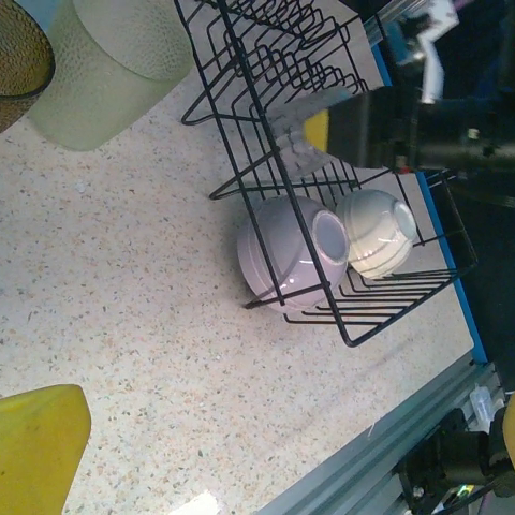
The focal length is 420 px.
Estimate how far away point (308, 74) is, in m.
0.607
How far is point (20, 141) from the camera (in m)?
0.293
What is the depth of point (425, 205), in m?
0.794
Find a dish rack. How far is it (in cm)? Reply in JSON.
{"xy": [268, 38], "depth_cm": 56.8}
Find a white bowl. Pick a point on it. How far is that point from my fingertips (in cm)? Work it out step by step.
Where the fingertips would meet: at (294, 410), depth: about 9.3 cm
White bowl: at (378, 220), depth: about 48.0 cm
Forward = object depth - fingertip depth = 48.0 - 9.3 = 38.7 cm
Right of the fingertips: about 10.2 cm
Down from the fingertips: about -7.6 cm
Straight-line distance = sqrt(forward^2 + right^2 + down^2) = sqrt(38.7^2 + 10.2^2 + (-7.6)^2) = 40.7 cm
